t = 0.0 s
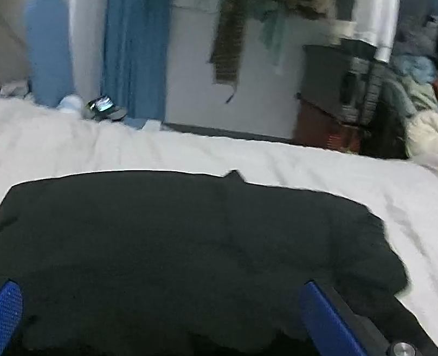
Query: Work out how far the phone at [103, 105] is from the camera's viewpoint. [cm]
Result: I'd say 109.0 cm.
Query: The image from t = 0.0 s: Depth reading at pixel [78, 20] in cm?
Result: It's roughly 125.2 cm from the lens.
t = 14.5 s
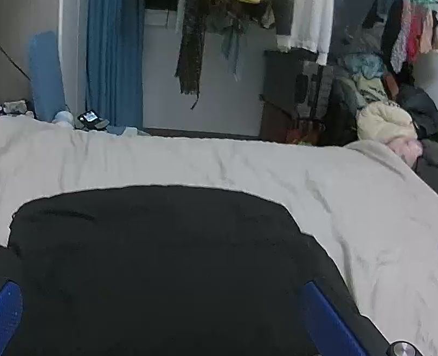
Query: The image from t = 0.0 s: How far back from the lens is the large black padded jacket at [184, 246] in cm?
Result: I'd say 27.3 cm.
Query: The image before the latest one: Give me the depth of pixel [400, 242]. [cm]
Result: Depth: 60.2 cm.
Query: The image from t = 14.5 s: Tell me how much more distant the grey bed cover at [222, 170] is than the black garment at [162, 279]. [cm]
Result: 63.4 cm.
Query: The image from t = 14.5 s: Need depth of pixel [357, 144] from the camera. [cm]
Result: About 142.3 cm from the camera.
